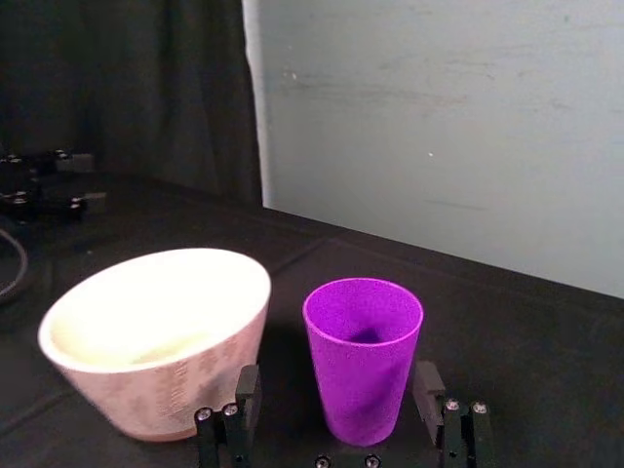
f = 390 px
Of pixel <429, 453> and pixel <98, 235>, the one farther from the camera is pixel <98, 235>.
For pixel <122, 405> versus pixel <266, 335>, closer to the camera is pixel <122, 405>.
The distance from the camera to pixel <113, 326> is 0.271m.
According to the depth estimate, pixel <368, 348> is 0.179m from the camera.
